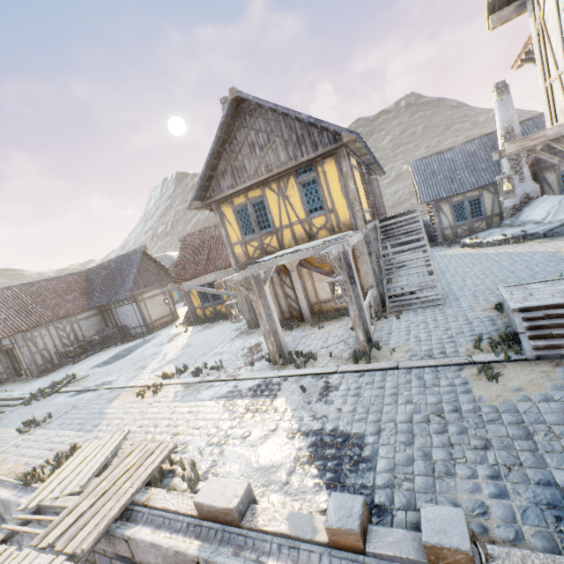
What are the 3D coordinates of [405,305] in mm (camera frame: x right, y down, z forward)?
(4428, 835, 10086)

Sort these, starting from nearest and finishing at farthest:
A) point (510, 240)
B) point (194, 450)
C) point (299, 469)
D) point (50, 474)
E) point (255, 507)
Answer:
1. point (255, 507)
2. point (299, 469)
3. point (194, 450)
4. point (50, 474)
5. point (510, 240)

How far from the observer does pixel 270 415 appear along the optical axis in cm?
610

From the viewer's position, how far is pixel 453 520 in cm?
278

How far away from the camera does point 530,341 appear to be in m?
5.43

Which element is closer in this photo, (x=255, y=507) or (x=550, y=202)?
(x=255, y=507)

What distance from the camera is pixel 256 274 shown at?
27.5 ft

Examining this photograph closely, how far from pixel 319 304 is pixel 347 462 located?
7.40 m

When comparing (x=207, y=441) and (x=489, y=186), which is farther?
(x=489, y=186)

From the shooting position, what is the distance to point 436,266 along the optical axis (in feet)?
46.0

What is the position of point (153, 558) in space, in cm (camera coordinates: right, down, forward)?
(-182, 391, 399)

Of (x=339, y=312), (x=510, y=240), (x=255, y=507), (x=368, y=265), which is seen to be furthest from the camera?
(x=510, y=240)

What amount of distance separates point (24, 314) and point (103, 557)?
1894cm

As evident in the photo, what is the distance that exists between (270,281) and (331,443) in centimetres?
797

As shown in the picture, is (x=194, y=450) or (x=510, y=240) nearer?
(x=194, y=450)

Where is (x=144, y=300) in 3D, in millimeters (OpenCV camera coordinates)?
(-9911, 1362, 20266)

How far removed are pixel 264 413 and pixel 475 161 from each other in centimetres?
2029

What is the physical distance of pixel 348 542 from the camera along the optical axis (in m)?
3.04

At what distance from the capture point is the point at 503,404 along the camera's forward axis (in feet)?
14.7

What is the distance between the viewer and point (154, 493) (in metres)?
4.68

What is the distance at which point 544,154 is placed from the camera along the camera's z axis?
6.07m

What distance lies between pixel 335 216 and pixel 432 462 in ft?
26.5

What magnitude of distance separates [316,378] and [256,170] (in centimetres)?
788
